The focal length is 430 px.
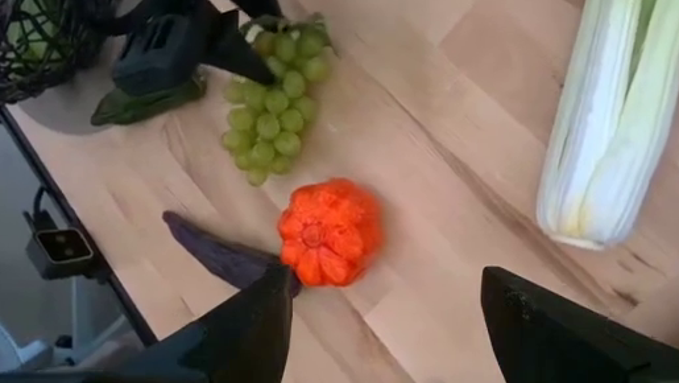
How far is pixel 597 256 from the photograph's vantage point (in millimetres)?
266

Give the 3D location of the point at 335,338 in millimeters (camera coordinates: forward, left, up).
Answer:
(345, 3, -121)

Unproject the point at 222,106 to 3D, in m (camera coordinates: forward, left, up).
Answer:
(0.396, 0.107, 0.077)

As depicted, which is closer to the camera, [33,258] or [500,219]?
[500,219]

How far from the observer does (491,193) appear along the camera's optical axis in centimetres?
29.4

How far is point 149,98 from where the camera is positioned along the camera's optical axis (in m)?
0.405

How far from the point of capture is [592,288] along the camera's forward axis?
0.267m

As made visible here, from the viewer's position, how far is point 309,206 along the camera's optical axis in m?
0.296

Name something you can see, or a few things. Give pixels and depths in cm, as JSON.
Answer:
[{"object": "orange-red fruit", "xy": [326, 230], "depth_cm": 28.8}, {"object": "celery", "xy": [620, 101], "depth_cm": 22.5}]

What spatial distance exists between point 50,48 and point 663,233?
50.5 centimetres

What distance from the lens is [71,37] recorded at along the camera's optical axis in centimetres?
40.9

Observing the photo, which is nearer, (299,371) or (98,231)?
(299,371)

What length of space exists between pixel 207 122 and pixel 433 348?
0.279 m

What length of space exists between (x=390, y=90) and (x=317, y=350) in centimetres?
21.9

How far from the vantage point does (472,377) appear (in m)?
0.298

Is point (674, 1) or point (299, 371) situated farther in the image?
point (299, 371)

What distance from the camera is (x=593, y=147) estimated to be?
0.229 meters

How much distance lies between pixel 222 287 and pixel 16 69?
0.270m
